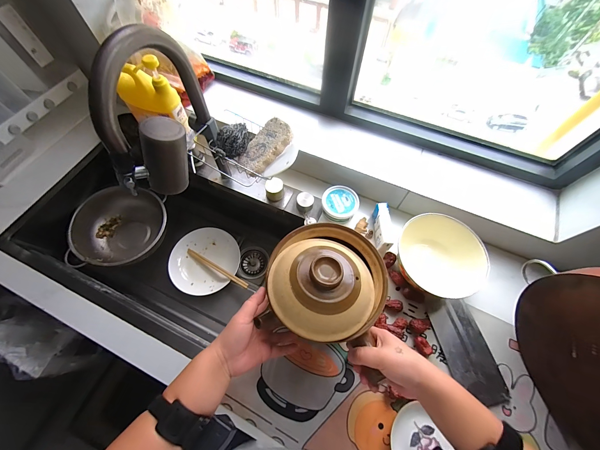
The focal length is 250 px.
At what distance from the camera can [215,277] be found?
2.462 ft

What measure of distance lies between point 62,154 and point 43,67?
0.728 feet

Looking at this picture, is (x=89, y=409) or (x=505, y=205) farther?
(x=89, y=409)

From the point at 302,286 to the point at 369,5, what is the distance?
52.7 cm

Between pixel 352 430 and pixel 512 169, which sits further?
pixel 512 169

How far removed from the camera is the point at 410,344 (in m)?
0.514

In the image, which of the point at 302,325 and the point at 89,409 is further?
the point at 89,409

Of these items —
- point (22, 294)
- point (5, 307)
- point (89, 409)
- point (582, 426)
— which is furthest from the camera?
point (89, 409)

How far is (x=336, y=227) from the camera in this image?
0.448m

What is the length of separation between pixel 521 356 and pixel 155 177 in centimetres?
74.6

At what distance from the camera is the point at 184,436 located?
0.316 m

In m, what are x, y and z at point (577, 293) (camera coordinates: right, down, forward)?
(0.417, 0.103, 0.384)

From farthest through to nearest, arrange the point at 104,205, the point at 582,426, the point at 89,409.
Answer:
the point at 89,409
the point at 104,205
the point at 582,426

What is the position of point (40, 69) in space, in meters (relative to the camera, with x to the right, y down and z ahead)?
(-0.632, -0.379, 0.620)

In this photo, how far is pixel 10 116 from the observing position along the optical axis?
0.640m

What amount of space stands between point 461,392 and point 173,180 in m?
0.508

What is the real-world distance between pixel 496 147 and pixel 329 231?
0.473 meters

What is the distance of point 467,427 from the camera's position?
0.987ft

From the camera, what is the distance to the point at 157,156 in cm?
37.8

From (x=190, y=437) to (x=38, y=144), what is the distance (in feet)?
2.721

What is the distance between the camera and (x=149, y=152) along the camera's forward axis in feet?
1.219

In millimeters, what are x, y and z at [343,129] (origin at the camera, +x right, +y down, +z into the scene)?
(114, -249, 663)

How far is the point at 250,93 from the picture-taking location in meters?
0.730
